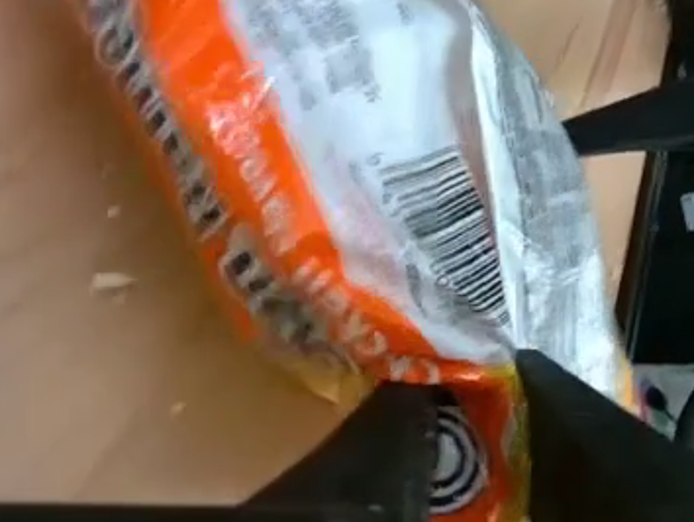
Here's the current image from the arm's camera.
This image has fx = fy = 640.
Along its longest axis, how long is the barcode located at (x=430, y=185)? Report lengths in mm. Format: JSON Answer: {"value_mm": 28}
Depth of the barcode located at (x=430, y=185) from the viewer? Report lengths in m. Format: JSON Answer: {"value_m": 0.11}
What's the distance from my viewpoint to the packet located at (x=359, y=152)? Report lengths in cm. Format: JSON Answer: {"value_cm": 10}
